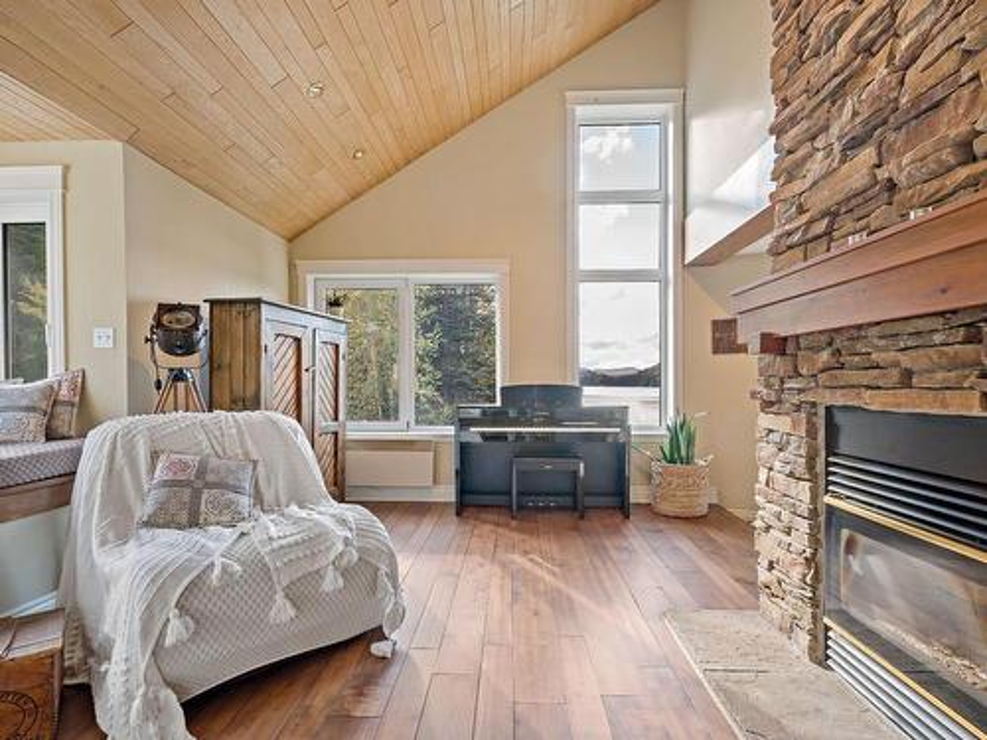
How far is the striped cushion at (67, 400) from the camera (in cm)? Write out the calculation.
Edge pixels: (69, 370), (60, 440)
True size ≈ 35.4 cm
Size in the image = √((69 − 60)² + (440 − 370)²) = 71 px
Focal length ≈ 550 px
Depth = focal length × true size / size in the image = 550 × 35.4 / 71 = 274.2 cm
